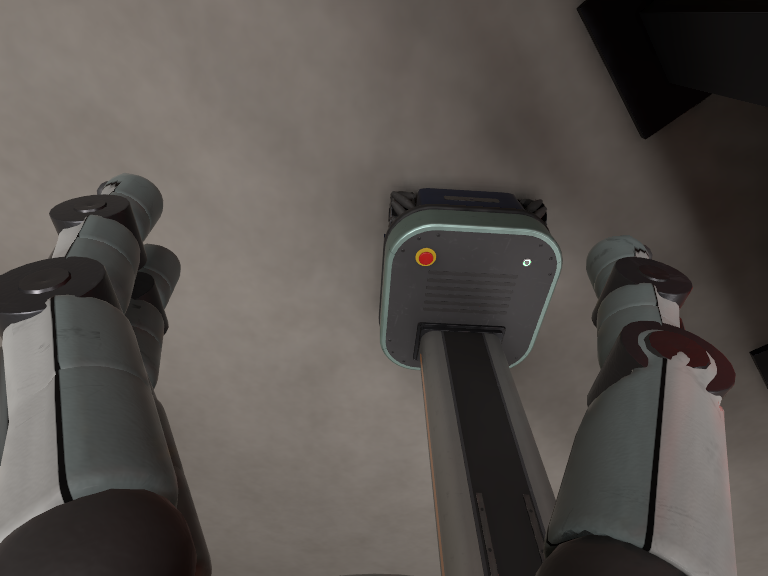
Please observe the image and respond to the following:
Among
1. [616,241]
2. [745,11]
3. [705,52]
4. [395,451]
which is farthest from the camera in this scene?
[395,451]

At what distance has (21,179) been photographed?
3.533 feet

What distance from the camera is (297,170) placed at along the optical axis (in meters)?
1.060

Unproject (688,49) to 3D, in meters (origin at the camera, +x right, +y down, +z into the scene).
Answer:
(0.592, -0.464, 0.775)

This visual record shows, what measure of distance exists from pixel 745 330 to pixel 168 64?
6.296 feet

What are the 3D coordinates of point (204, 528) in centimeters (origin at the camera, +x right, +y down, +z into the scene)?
(-99.2, 132.9, 220.0)

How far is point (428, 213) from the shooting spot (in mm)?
920

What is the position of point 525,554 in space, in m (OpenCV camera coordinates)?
(0.215, 0.405, 0.605)

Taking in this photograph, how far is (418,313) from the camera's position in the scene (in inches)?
39.98

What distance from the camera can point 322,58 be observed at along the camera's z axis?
0.912 metres

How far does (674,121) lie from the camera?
98.7cm

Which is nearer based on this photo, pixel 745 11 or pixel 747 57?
pixel 745 11

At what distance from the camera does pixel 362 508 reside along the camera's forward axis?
2.069 metres

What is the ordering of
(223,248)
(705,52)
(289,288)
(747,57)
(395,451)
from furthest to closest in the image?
(395,451)
(289,288)
(223,248)
(705,52)
(747,57)

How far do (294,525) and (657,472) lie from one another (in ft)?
8.296

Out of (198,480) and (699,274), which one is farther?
(198,480)

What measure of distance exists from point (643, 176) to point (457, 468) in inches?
35.83

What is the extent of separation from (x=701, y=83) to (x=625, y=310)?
3.337 feet

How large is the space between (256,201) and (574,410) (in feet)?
4.728

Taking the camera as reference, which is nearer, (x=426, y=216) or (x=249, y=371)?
(x=426, y=216)

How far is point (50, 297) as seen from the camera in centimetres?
6.5

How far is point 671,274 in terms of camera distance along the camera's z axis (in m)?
0.105

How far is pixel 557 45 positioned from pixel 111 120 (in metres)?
1.080
